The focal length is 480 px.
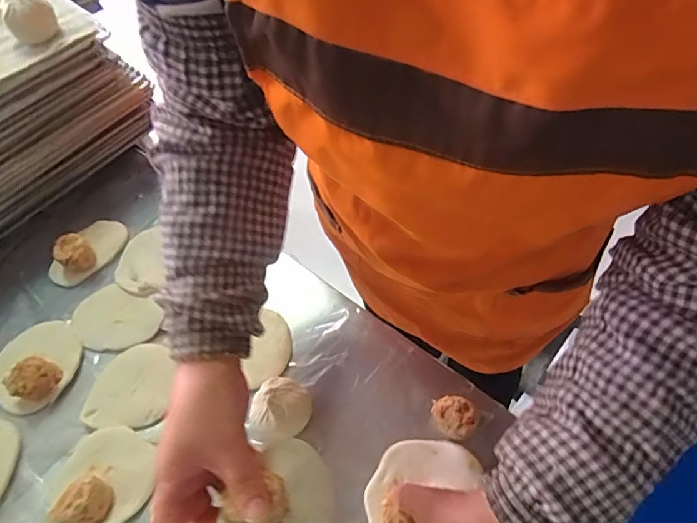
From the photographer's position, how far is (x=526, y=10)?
173 mm

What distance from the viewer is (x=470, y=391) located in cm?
46.7

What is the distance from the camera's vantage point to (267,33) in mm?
222

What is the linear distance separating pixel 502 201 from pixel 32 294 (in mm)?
575

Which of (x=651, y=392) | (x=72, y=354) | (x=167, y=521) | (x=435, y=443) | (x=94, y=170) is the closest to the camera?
(x=651, y=392)

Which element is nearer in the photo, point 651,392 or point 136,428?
point 651,392

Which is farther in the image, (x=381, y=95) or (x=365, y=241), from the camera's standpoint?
(x=365, y=241)

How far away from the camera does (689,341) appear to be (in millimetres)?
249

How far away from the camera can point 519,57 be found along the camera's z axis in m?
0.183

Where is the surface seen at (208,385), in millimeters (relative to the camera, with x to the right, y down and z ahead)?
(-94, 85, 339)

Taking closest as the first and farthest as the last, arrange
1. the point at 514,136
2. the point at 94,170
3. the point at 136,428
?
the point at 514,136 → the point at 136,428 → the point at 94,170

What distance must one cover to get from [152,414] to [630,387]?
1.412ft

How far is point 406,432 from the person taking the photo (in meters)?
0.445

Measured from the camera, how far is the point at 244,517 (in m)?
0.317

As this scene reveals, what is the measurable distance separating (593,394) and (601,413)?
1.2cm

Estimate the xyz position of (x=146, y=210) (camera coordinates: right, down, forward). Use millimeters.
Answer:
(-254, -65, 637)

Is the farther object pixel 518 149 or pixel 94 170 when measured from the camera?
pixel 94 170

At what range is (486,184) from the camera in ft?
0.762

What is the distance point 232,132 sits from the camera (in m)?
0.357

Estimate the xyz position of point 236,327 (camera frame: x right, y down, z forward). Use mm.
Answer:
(-78, 47, 351)

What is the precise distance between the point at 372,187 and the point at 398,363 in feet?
0.856

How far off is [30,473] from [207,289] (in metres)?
0.302

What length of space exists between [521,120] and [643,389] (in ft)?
0.570
